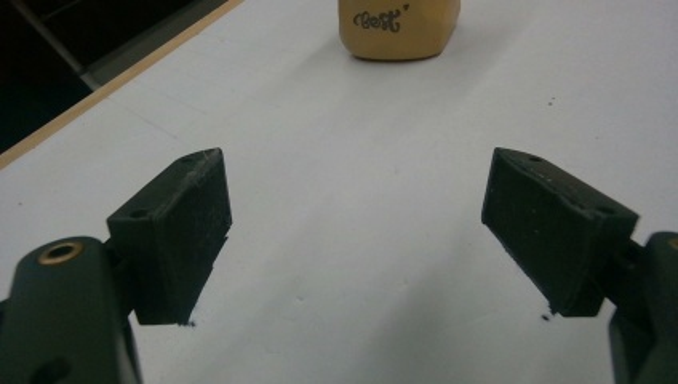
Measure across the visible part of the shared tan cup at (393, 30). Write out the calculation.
Real span ≈ 7.7 cm
Edges: (339, 30), (453, 30)
Span in the image = 453 - 339 = 114 px
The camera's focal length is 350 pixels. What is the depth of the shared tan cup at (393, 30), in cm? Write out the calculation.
Distance from the camera = focal length × real span / span in the image = 350 × 7.7 / 114 = 23.6 cm
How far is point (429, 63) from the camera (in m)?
0.232
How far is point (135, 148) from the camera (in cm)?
27.1
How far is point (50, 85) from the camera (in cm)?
129.8
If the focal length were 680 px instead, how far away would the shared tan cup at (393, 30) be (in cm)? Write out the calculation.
Distance from the camera = focal length × real span / span in the image = 680 × 7.7 / 114 = 45.9 cm
